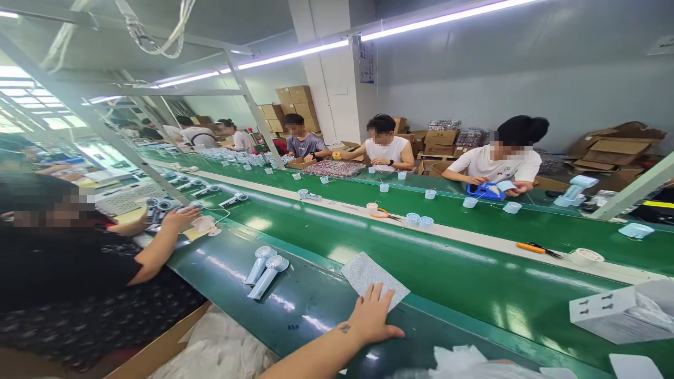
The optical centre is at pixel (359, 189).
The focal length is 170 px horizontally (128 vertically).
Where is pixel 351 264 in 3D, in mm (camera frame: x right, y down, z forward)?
(-30, 356, 595)

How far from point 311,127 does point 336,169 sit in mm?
3186

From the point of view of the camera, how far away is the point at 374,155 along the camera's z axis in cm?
152.4

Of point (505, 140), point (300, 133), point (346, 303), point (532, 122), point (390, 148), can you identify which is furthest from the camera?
point (300, 133)

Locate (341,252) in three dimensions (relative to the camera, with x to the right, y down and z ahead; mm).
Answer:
(-74, 336, 667)

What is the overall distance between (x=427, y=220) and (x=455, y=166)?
0.755 m

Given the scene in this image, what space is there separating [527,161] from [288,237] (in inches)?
55.14

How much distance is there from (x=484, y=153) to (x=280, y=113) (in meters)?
4.280

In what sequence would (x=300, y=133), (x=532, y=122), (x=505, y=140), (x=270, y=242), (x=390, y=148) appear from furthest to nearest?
1. (x=300, y=133)
2. (x=390, y=148)
3. (x=505, y=140)
4. (x=532, y=122)
5. (x=270, y=242)

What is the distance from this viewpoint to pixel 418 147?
3805mm

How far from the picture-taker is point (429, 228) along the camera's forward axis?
71.5cm

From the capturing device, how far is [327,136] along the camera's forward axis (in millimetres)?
4011

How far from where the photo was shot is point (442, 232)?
0.693m

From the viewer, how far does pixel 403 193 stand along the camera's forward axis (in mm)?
1063

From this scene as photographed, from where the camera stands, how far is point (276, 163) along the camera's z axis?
5.254 feet

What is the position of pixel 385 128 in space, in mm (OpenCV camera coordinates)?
(201, -622, 1276)

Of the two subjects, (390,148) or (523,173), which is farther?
(390,148)

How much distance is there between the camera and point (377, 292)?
435 millimetres

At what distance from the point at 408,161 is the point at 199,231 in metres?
1.449

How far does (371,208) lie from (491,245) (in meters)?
0.515

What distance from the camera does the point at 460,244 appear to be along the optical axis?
651 mm

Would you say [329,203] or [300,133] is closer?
[329,203]
